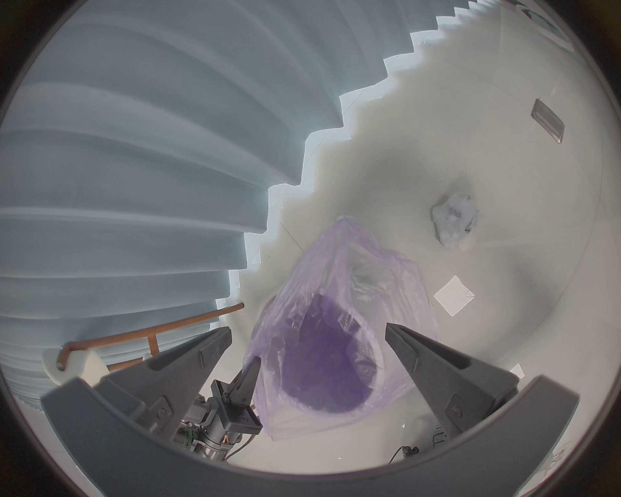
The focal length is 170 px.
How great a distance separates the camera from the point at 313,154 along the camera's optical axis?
1.655 ft

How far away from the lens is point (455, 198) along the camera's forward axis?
25.7 centimetres

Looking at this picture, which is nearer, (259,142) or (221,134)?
(221,134)

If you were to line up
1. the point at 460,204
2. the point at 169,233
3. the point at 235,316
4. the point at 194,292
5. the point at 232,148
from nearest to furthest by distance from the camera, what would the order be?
the point at 460,204, the point at 232,148, the point at 169,233, the point at 194,292, the point at 235,316

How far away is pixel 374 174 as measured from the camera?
40.3cm

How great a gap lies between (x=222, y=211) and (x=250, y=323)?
1.628ft

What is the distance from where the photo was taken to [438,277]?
1.047 ft

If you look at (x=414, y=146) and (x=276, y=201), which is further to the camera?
(x=276, y=201)

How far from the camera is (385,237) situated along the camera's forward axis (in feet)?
1.276

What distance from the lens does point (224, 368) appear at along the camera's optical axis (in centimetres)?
83.1

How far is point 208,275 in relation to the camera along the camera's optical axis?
24.76 inches

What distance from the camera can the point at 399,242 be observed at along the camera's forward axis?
0.371 metres

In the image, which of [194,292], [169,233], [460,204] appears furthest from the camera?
[194,292]

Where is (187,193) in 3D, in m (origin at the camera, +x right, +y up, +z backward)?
(-0.288, 0.132, -0.327)

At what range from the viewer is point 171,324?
427 mm

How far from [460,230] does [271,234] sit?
548 millimetres

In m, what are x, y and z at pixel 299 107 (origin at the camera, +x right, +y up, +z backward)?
(-0.027, 0.370, -0.356)

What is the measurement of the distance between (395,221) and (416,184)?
0.105 meters

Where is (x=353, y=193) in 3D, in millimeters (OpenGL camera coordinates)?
(118, 152, -435)

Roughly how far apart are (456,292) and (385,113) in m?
0.509

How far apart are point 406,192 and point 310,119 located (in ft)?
1.082

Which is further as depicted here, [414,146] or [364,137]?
[364,137]

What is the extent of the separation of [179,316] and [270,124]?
2.690 ft
